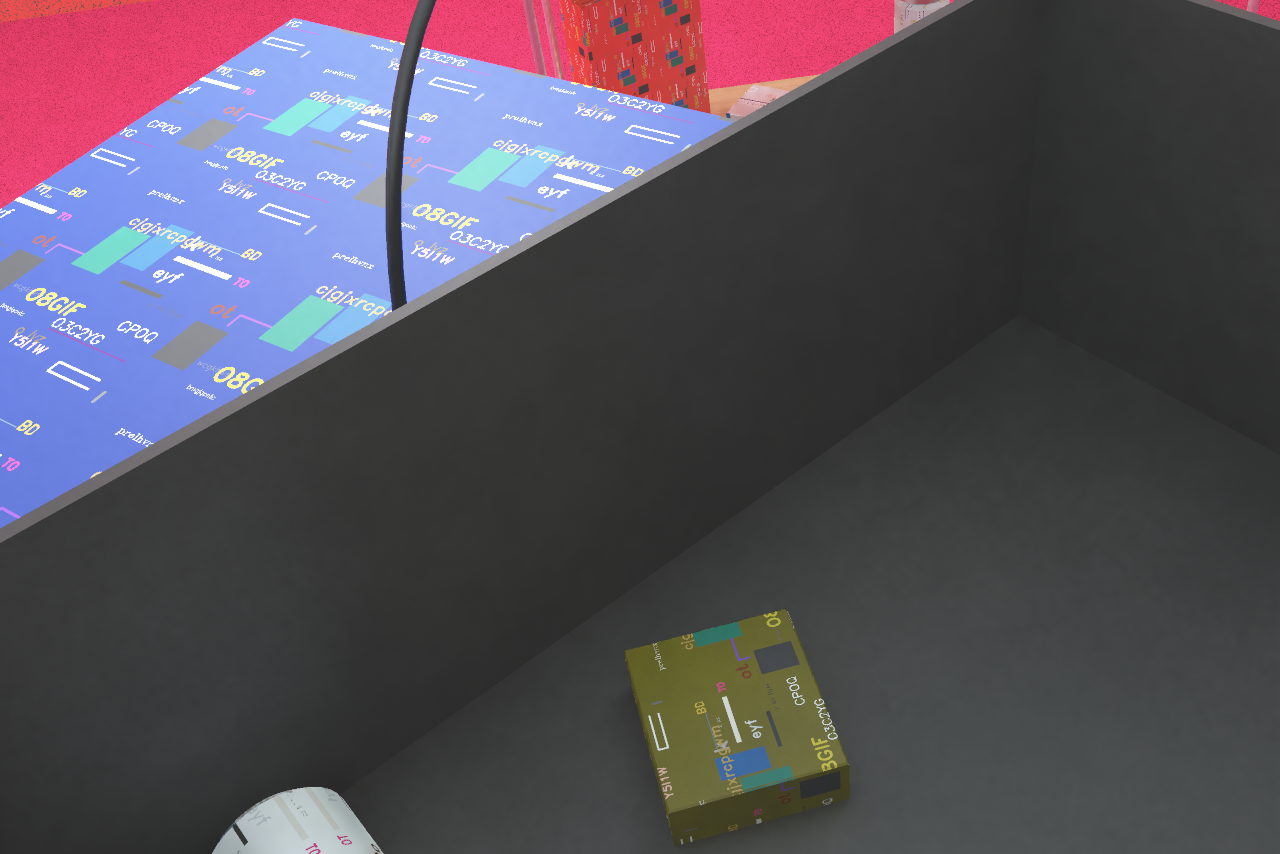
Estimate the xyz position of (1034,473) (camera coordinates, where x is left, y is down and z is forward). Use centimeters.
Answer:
(-20.3, 2.4, 68.5)

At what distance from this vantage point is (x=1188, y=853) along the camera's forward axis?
1.737 ft

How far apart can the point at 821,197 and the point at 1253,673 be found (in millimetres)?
284

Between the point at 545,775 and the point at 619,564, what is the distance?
0.356 ft

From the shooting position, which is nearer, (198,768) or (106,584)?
(106,584)

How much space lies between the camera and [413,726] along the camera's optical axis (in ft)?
1.99

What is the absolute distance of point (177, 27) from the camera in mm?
2716

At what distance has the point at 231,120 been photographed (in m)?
1.07

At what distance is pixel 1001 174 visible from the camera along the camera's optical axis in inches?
27.21

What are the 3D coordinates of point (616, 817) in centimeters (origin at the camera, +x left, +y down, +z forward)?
(1.0, 16.8, 57.2)

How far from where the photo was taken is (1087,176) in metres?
0.68

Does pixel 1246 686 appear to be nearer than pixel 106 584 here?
No

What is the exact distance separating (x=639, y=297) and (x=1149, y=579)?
11.00 inches

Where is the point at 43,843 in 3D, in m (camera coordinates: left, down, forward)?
(0.224, 0.157, 0.501)

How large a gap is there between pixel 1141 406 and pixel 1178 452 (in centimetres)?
3.7

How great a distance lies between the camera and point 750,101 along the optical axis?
1640 mm

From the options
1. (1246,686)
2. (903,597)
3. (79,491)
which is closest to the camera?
(79,491)

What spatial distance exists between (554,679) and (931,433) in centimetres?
24.4

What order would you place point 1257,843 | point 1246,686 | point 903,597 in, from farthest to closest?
point 903,597 > point 1246,686 > point 1257,843

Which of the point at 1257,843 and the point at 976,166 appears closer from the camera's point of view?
the point at 1257,843

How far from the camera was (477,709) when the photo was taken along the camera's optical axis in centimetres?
62.2

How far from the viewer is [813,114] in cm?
57.5

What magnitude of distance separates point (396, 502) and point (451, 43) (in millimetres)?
2139
